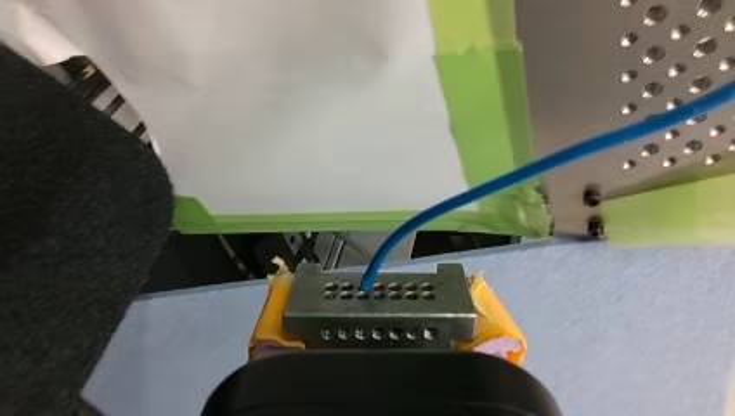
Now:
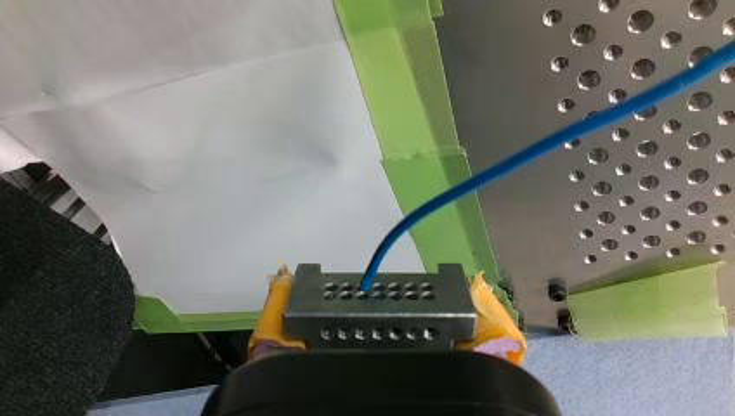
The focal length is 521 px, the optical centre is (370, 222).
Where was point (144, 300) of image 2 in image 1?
[181, 200]
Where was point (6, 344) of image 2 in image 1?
[57, 231]
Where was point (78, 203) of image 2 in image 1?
[119, 100]
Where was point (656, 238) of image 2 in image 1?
[698, 143]
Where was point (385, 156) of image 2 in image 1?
[438, 51]
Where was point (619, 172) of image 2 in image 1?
[672, 73]
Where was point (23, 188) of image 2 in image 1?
[65, 82]
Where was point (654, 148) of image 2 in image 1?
[710, 48]
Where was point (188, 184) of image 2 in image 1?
[232, 80]
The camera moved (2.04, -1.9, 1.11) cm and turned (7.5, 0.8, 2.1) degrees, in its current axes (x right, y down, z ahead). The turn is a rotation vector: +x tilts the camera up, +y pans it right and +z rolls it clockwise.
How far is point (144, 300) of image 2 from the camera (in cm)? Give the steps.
Same point in image 1: (181, 200)
Lens distortion: small
Without the rotation = (181, 200) rotated by (-7.5, -0.8, -2.1) degrees = (173, 276)
Disparity in x = 173 - 144 = 29 px
Pixels from centre = 173 - 370 = -197 px
Depth = (focal length × move right - pixels from centre × move ahead) / disparity = (521 × 2.04 - (-197) × 1.11) / 29 = (1062.84 - (-218.67)) / 29 = 1281.51 / 29 = 44.2 cm
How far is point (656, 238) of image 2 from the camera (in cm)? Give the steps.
Same point in image 1: (698, 143)
Lens distortion: small
Without the rotation = (698, 143) rotated by (-7.5, -0.8, -2.1) degrees = (682, 201)
Disparity in y = 201 - 238 = -37 px
Pixels from centre = 201 - 222 = -21 px
Depth = (focal length × move down - pixels from centre × move ahead) / disparity = (521 × (-1.9) - (-21) × 1.11) / (-37) = (-989.9 - (-23.31)) / (-37) = -966.59 / (-37) = 26.1 cm
